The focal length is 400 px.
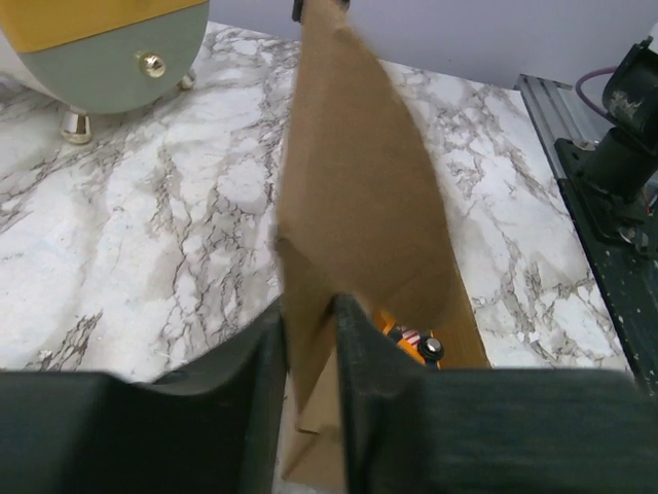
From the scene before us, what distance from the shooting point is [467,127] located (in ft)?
1.74

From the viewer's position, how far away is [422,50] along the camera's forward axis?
67.0 cm

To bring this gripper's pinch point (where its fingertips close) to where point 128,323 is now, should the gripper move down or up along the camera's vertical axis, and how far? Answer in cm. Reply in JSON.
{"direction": "down", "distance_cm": 2.8}

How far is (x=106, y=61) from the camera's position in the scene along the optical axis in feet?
1.14

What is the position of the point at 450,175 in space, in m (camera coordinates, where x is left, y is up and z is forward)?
(-0.130, 0.085, 0.443)

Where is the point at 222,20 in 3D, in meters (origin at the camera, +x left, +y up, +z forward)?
(0.186, 0.391, 0.674)

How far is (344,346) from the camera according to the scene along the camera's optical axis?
96 millimetres

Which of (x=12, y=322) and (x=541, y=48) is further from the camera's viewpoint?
(x=541, y=48)

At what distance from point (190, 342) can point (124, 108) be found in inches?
10.32

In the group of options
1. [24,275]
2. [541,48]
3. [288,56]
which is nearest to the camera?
[24,275]

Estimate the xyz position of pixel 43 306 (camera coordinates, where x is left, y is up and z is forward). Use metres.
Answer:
(0.187, -0.035, 0.257)

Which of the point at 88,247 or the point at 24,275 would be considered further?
the point at 88,247

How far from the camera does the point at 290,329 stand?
0.414 feet

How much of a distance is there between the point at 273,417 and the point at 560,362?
258 millimetres

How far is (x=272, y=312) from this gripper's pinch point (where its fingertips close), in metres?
0.03

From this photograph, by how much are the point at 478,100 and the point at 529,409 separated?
0.65 m

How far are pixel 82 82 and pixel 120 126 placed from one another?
0.07 m

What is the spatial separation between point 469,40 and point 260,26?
1.133 feet

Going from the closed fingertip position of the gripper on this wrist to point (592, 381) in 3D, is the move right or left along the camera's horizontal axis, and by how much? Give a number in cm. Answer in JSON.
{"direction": "right", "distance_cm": 2.9}

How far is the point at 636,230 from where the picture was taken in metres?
0.41

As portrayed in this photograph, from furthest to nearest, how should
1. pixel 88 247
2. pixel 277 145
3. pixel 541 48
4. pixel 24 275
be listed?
pixel 541 48 > pixel 277 145 > pixel 88 247 > pixel 24 275

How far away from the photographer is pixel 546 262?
1.203 ft

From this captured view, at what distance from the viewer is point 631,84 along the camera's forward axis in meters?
0.38

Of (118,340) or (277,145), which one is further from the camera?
(277,145)

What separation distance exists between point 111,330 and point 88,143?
0.719 feet

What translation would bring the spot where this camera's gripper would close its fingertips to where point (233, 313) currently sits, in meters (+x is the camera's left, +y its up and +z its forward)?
(0.061, -0.023, 0.128)

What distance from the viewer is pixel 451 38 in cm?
65.1
